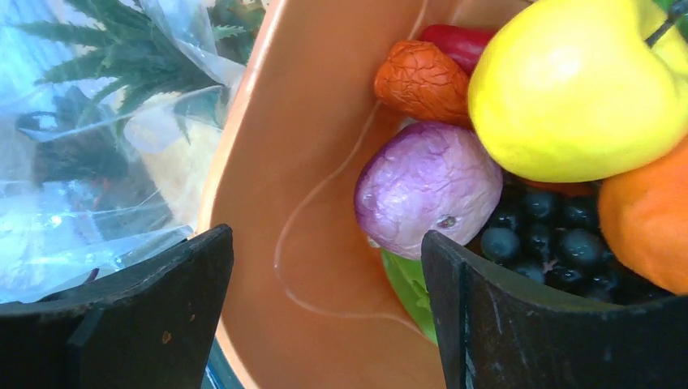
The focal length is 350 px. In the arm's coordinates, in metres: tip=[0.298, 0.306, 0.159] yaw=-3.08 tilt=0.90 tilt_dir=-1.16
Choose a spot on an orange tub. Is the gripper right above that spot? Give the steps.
Orange tub: pixel (307, 121)
Spot straight below the gripper: (353, 224)
Gap right in the picture ~ -0.014 m
Gap up in the picture ~ 0.050 m
Picture right, in the arm's axes = (cos(yaw), sin(yaw)) = (cos(-3.08), sin(-3.08)) = (-0.998, -0.062)
Picture up, in the arm's axes = (-sin(yaw), cos(yaw)) = (0.062, -0.998)
Move = gap right * picture right + gap up * picture up = -0.014 * (-0.998, -0.062) + 0.050 * (0.062, -0.998) = (0.017, -0.049) m
New position = tip + move = (0.298, 0.306) + (0.017, -0.049) = (0.315, 0.257) m
Distance to move = sqrt(0.017**2 + (-0.049)**2) = 0.052 m
Lined up (within 0.02 m)? 0.052 >= 0.02, so no
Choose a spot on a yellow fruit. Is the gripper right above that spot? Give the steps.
Yellow fruit: pixel (576, 90)
Spot straight below the gripper: (353, 224)
Gap right in the picture ~ 0.091 m
Gap up in the picture ~ 0.053 m
Picture right, in the arm's axes = (cos(yaw), sin(yaw)) = (cos(-3.08), sin(-3.08)) = (-0.998, -0.062)
Picture up, in the arm's axes = (-sin(yaw), cos(yaw)) = (0.062, -0.998)
Move = gap right * picture right + gap up * picture up = 0.091 * (-0.998, -0.062) + 0.053 * (0.062, -0.998) = (-0.088, -0.059) m
New position = tip + move = (0.298, 0.306) + (-0.088, -0.059) = (0.210, 0.247) m
Distance to move = sqrt((-0.088)**2 + (-0.059)**2) = 0.106 m
Lined up (within 0.02 m)? 0.106 >= 0.02, so no
